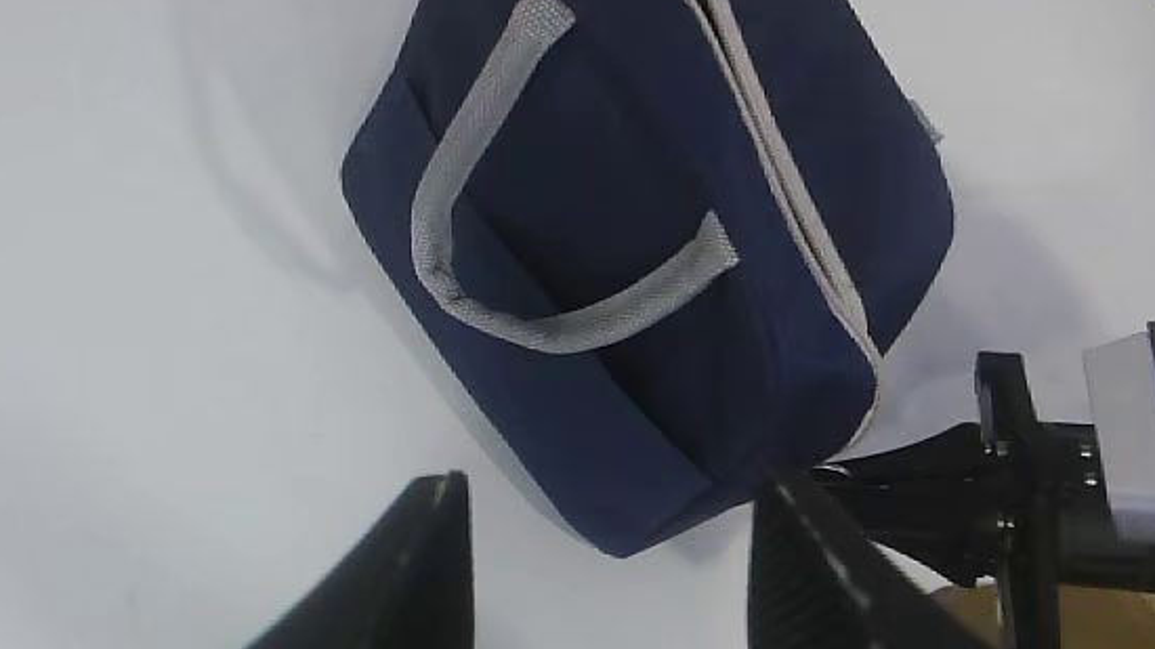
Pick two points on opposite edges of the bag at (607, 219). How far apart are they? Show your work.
True span ≈ 23.3 cm
Edge pixels: (430, 332), (875, 50)
Span in the image = √((875 − 430)² + (332 − 50)²) = 527 px
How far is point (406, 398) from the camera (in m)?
0.50
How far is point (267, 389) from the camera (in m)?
0.49
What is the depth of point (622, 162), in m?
0.36
